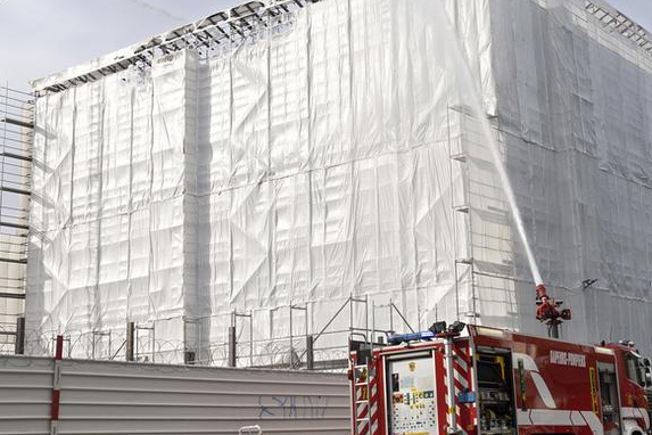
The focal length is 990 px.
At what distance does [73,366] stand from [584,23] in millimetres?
22316

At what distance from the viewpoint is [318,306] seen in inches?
1195

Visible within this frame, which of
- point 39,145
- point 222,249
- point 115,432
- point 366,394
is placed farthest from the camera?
point 39,145

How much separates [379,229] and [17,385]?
1473cm

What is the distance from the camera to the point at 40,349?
37.1 meters

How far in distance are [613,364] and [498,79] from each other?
12.9 metres

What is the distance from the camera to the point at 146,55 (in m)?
37.5

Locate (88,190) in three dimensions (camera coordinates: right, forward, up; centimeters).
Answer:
(-869, 3784, 99)

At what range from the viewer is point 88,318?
3647 cm

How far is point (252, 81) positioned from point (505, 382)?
21.6 meters

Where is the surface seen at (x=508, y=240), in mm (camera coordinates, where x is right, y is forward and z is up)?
(5190, 27964, -666)

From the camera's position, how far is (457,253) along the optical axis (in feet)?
89.8

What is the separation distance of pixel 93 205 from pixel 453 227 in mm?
15444

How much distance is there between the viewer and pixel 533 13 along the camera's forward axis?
30125 millimetres

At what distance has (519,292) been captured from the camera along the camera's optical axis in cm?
2770

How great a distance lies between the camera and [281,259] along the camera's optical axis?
31893 millimetres

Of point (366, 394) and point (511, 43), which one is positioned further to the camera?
point (511, 43)

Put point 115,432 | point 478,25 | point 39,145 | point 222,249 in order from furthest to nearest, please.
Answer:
point 39,145 > point 222,249 > point 478,25 > point 115,432

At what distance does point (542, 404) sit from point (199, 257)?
69.2 ft

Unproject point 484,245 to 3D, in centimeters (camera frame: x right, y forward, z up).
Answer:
(441, 2742, -78)

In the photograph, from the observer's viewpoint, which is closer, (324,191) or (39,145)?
(324,191)

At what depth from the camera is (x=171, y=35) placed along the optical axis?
1438 inches

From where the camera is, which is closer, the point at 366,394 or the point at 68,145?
the point at 366,394
